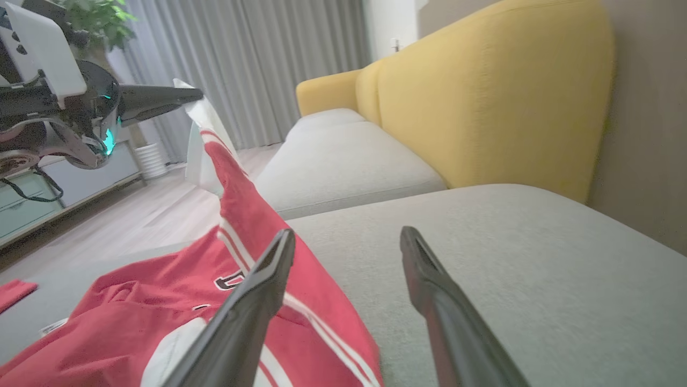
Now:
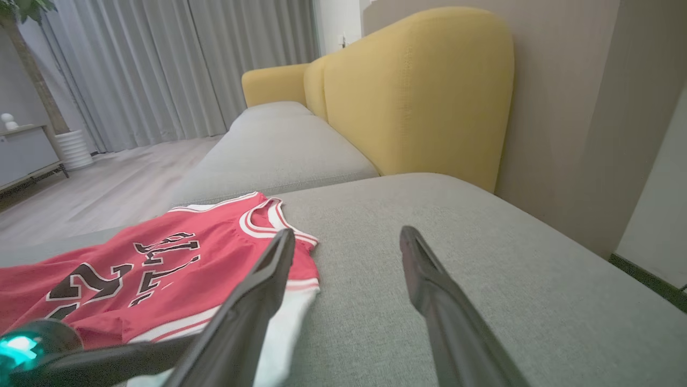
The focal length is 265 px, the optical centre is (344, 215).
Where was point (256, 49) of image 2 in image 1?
[309, 58]
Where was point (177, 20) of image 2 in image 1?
[238, 38]
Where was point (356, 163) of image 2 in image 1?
[421, 173]
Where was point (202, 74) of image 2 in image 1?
[260, 87]
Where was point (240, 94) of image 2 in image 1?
[294, 104]
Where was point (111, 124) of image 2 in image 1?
[182, 137]
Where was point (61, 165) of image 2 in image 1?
[140, 175]
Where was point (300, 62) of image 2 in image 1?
[352, 68]
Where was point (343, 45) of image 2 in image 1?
[397, 48]
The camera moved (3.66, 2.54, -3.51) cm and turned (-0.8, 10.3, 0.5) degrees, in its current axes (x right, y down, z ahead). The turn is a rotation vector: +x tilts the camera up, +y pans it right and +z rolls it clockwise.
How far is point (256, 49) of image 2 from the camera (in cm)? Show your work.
Same point in image 1: (309, 58)
Lens distortion: small
Without the rotation = (309, 58) rotated by (0.8, -10.3, -0.5) degrees = (257, 47)
Parallax in y = 47 - 49 = -2 px, too small to triangulate
Estimated depth ≈ 318.1 cm
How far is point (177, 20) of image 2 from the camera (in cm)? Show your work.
Same point in image 1: (238, 38)
Lens distortion: small
Without the rotation = (238, 38) rotated by (0.8, -10.3, -0.5) degrees = (174, 16)
Parallax in y = 16 - 20 = -4 px, too small to triangulate
Estimated depth ≈ 289.2 cm
